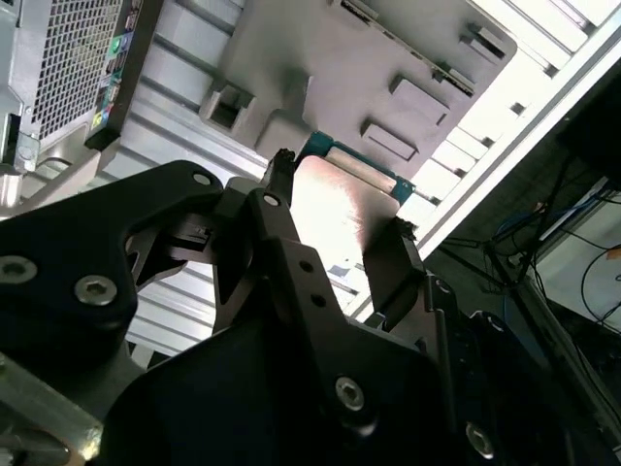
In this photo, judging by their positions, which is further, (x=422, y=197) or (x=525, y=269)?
(x=525, y=269)

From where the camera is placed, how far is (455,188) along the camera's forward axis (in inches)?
16.32

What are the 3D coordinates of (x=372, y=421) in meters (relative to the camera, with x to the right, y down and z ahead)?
(0.010, 0.030, 0.061)

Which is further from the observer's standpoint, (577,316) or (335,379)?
(577,316)

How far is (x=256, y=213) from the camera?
101 mm

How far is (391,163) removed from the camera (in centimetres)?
39.3

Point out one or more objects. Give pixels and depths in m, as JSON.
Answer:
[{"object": "cpu", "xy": [341, 209], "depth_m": 0.144}]

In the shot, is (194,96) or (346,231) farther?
(194,96)

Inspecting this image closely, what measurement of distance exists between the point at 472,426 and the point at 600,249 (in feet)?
5.155

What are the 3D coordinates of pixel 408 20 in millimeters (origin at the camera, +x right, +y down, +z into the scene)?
(83, -175, 319)

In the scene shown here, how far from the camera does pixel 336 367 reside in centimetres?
6.6

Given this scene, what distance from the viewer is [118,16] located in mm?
279

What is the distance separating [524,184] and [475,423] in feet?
4.781

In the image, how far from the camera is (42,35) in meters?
0.202

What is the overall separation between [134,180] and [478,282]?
5.459 feet

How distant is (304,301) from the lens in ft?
0.249

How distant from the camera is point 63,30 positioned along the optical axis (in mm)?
219

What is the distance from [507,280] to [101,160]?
45.15 inches
